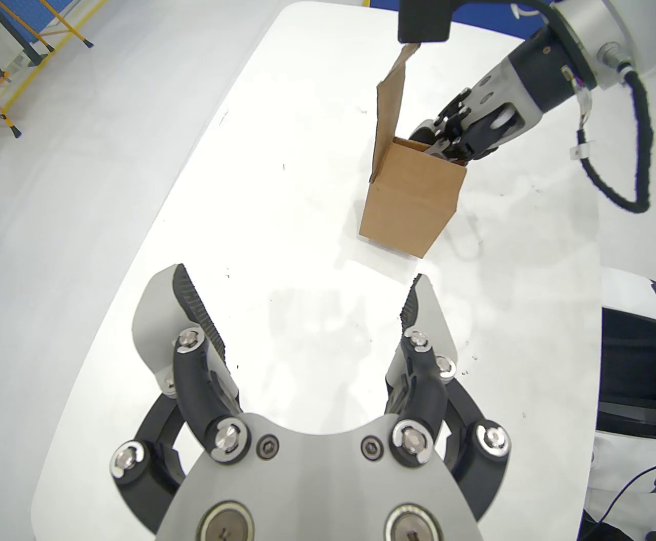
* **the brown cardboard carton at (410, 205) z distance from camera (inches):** 8.8
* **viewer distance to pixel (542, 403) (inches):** 9.8
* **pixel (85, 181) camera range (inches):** 48.1
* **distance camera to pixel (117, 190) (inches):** 47.0
